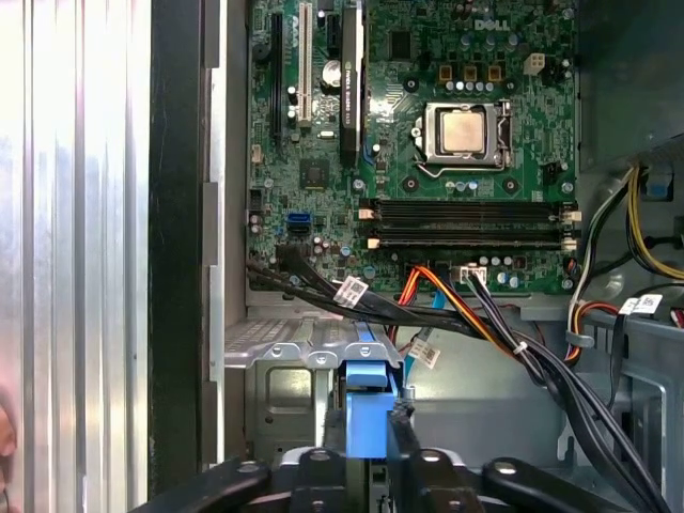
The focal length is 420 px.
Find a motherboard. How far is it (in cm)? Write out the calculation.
Position in the image: (412, 122)
Edges: (249, 146), (576, 146)
Size in the image = 576 - 249 = 327 px
Physical size ≈ 24.7 cm
Depth = focal length · physical size / size in the image = 420 · 24.7 / 327 = 31.7 cm
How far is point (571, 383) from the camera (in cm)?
24.4
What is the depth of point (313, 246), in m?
0.312
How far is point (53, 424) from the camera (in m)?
0.327
